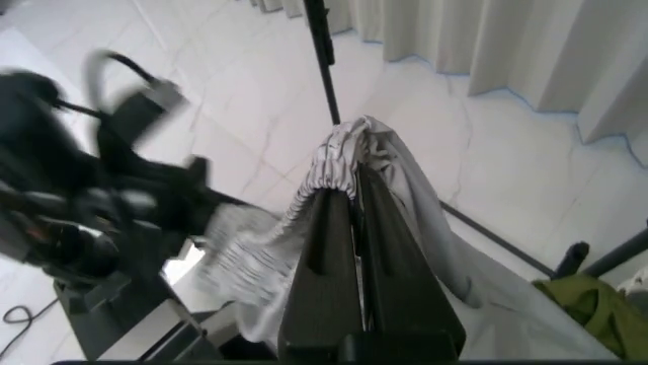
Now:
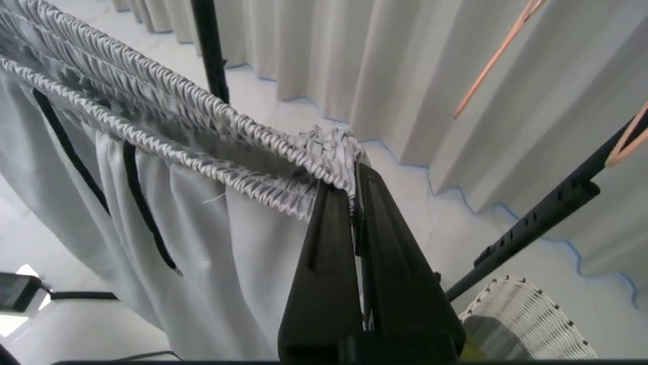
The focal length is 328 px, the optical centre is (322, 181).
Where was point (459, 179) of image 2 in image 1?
[621, 125]
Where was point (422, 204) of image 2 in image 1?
[564, 160]
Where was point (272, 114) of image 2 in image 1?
[378, 76]
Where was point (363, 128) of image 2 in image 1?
[486, 78]
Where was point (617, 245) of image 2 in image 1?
out of view
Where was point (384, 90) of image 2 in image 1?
[510, 27]
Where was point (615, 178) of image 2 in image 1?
out of view
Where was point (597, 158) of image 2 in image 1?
out of view
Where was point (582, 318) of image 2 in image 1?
out of view
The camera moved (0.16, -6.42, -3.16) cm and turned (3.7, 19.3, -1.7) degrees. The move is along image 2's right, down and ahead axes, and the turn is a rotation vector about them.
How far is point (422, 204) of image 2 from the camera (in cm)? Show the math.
Same point in image 1: (564, 160)
Lens distortion: small
With the camera's turn undone = (564, 160) rotated by (-3.7, -19.3, 1.7) degrees = (423, 188)
Shift in y = 188 - 204 = -16 px
Pixels from centre = 188 - 181 = 7 px
Depth = (focal length · move down - pixels from centre · move ahead) / shift = (328 · (-6.42) - 7 · (-3.16)) / (-16) = (-2105.76 - (-22.12)) / (-16) = -2083.64 / (-16) = 130.2 cm
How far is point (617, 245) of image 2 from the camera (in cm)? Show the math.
Same point in image 1: out of view, so can't triangulate
Depth by eye ≈ 103.9 cm
